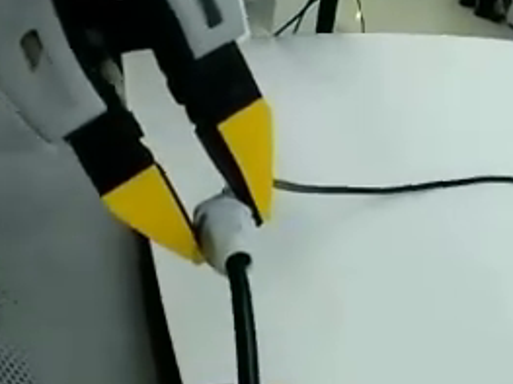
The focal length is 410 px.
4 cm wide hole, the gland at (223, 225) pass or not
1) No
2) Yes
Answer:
2) Yes
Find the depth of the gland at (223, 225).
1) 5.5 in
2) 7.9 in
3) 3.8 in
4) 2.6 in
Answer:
1) 5.5 in
